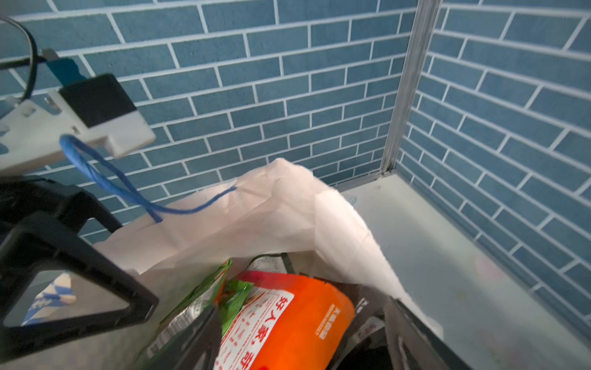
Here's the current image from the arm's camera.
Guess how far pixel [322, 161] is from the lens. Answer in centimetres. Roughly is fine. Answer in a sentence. Pixel [322, 161] has a depth from the camera of 60 centimetres.
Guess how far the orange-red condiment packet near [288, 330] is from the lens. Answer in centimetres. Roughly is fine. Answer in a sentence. The orange-red condiment packet near [288, 330] has a depth from the camera of 17 centimetres.
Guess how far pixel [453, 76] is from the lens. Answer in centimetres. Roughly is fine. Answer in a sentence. Pixel [453, 76] has a depth from the camera of 44 centimetres.
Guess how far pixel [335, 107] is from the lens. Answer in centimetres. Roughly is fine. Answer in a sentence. Pixel [335, 107] has a depth from the camera of 51 centimetres.
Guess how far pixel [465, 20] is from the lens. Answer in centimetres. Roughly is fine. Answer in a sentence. Pixel [465, 20] has a depth from the camera of 40 centimetres.
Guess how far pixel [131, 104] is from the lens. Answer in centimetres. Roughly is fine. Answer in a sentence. Pixel [131, 104] has a depth from the camera of 14 centimetres.
